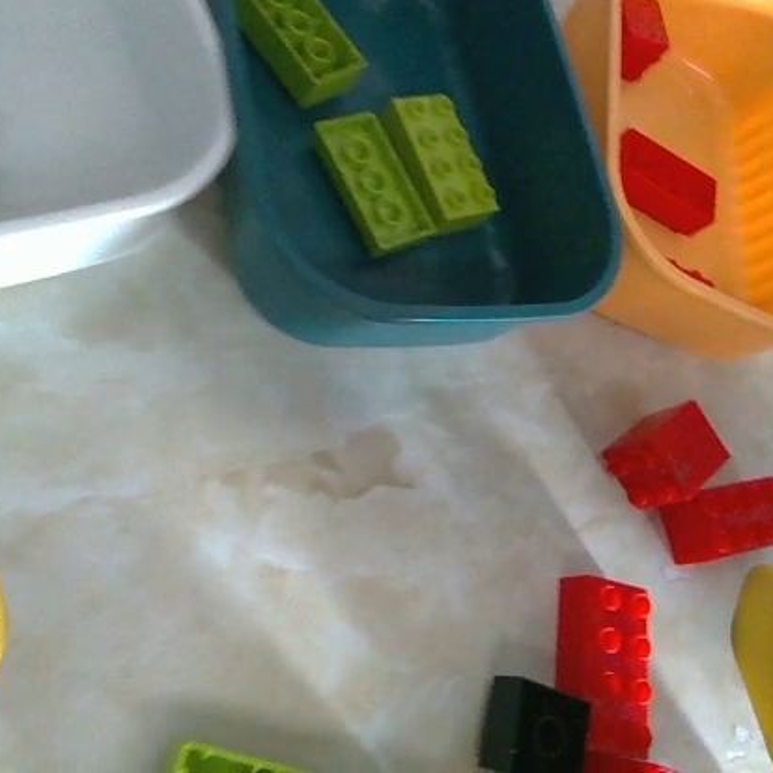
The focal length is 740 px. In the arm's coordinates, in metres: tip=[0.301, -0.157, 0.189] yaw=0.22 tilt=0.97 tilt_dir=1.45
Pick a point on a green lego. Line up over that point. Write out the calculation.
Green lego: at (426, 133)
Going straight down, the gripper lands at: (133, 642)
Offset right in the image ≈ 0.097 m
Offset up in the image ≈ 0.216 m
Image right, in the arm's axes = (cos(yaw), sin(yaw)) = (cos(0.22), sin(0.22)) = (0.976, 0.218)
Image up, in the arm's axes = (-sin(yaw), cos(yaw)) = (-0.218, 0.976)
Move = offset right · image right + offset up · image up = 0.097 · (0.976, 0.218) + 0.216 · (-0.218, 0.976) = (0.048, 0.232) m
New position = tip + move = (0.301, -0.157) + (0.048, 0.232) = (0.349, 0.075) m
Length of the move = √(0.048² + 0.232²) = 0.237 m
Lined up already (within 0.02 m)? 0.237 ≥ 0.02, so no
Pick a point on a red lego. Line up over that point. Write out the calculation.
Red lego: at (671, 450)
Going straight down, the gripper lands at: (133, 642)
Offset right in the image ≈ 0.214 m
Offset up in the image ≈ 0.080 m
Image right, in the arm's axes = (cos(yaw), sin(yaw)) = (cos(0.22), sin(0.22)) = (0.976, 0.218)
Image up, in the arm's axes = (-sin(yaw), cos(yaw)) = (-0.218, 0.976)
Move = offset right · image right + offset up · image up = 0.214 · (0.976, 0.218) + 0.080 · (-0.218, 0.976) = (0.191, 0.125) m
New position = tip + move = (0.301, -0.157) + (0.191, 0.125) = (0.492, -0.032) m
Length of the move = √(0.191² + 0.125²) = 0.228 m
Lined up already (within 0.02 m)? 0.228 ≥ 0.02, so no
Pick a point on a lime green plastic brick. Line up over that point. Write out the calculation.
Lime green plastic brick: at (290, 27)
Going straight down, the gripper lands at: (133, 642)
Offset right in the image ≈ 0.028 m
Offset up in the image ≈ 0.251 m
Image right, in the arm's axes = (cos(yaw), sin(yaw)) = (cos(0.22), sin(0.22)) = (0.976, 0.218)
Image up, in the arm's axes = (-sin(yaw), cos(yaw)) = (-0.218, 0.976)
Move = offset right · image right + offset up · image up = 0.028 · (0.976, 0.218) + 0.251 · (-0.218, 0.976) = (-0.027, 0.251) m
New position = tip + move = (0.301, -0.157) + (-0.027, 0.251) = (0.274, 0.094) m
Length of the move = √((-0.027)² + 0.251²) = 0.252 m
Lined up already (within 0.02 m)? 0.252 ≥ 0.02, so no
